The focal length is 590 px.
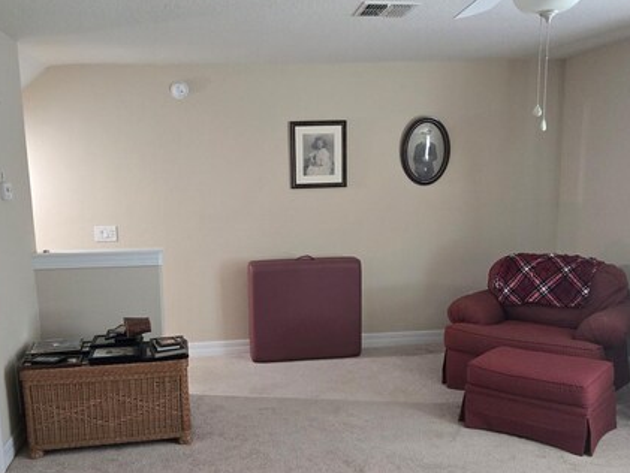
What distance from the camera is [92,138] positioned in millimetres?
4484

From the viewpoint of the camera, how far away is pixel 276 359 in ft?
15.1

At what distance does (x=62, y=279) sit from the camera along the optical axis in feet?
11.3

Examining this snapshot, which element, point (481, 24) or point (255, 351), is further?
point (255, 351)

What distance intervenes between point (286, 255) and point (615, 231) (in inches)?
96.9

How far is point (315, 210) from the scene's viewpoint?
16.1ft

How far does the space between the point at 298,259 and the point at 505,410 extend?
80.8 inches

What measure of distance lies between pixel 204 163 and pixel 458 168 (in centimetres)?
211

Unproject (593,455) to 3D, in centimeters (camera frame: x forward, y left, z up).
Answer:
(303, -140, -111)

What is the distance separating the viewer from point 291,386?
406cm

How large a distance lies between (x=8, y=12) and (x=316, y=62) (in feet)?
7.81

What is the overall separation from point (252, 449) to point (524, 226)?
325 centimetres

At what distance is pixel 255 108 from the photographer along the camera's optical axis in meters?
4.73

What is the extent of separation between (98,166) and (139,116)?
51cm

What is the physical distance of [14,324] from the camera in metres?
3.05

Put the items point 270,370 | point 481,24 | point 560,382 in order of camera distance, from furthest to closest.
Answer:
point 270,370, point 481,24, point 560,382

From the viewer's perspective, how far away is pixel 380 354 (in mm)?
4836

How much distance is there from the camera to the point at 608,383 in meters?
3.27

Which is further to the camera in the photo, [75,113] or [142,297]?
[75,113]

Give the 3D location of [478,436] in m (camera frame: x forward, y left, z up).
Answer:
(3.27, -0.89, -1.10)

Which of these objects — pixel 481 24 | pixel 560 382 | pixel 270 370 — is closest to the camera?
pixel 560 382

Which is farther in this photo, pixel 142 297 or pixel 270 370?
pixel 270 370

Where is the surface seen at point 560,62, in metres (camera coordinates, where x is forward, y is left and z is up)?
(5.10, -2.00, 1.42)
